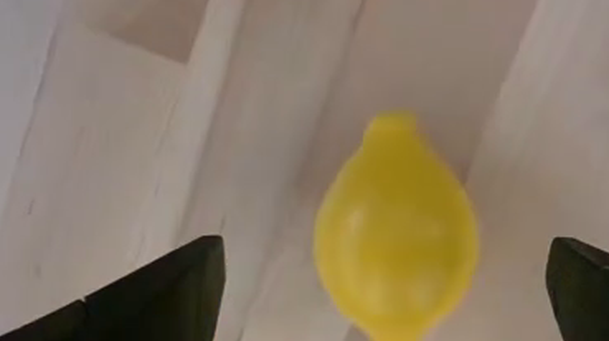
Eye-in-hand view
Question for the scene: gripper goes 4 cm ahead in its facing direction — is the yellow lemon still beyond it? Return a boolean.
false
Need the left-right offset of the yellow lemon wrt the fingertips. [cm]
right 0.3
